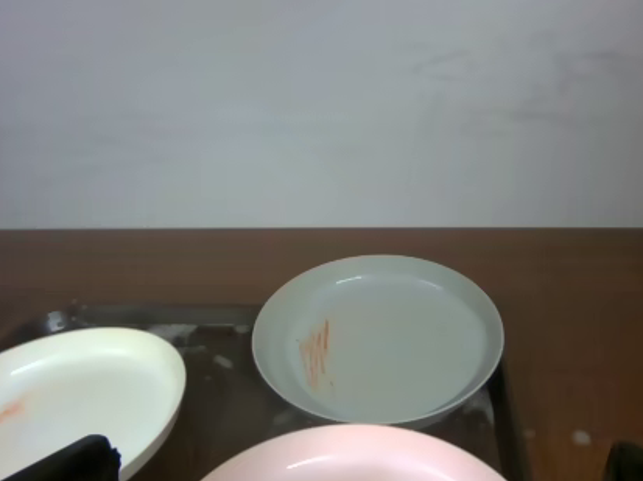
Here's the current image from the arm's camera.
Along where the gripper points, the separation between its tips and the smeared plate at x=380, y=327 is 29 centimetres.
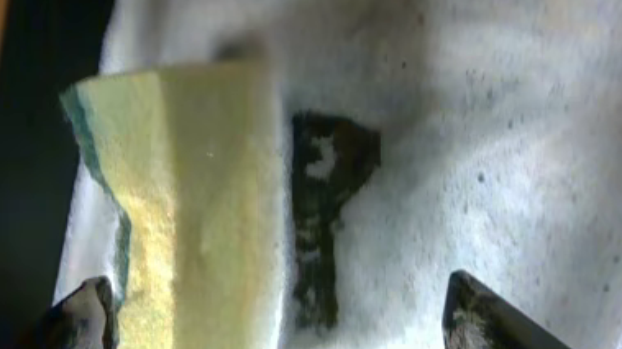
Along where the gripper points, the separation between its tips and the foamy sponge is 3 centimetres.
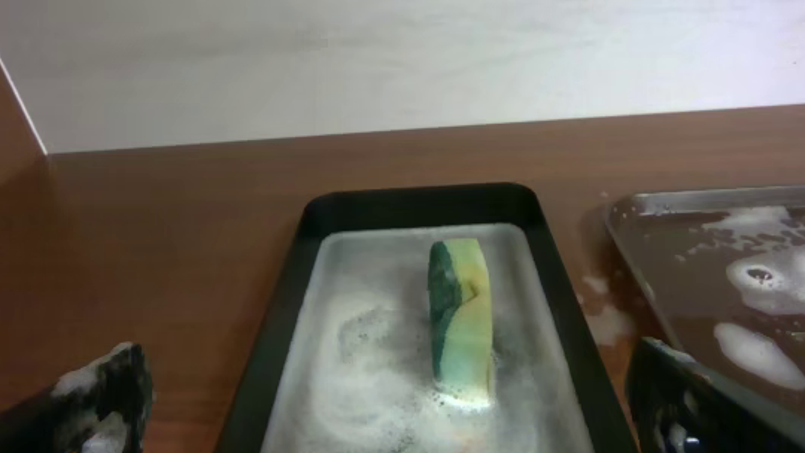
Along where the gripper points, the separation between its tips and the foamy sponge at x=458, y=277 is 18 centimetres.
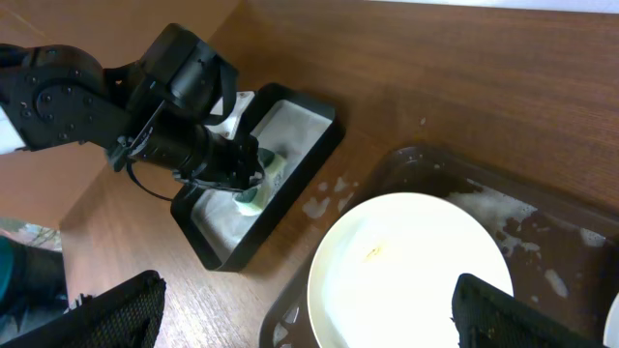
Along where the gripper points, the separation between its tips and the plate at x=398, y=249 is 19 centimetres.
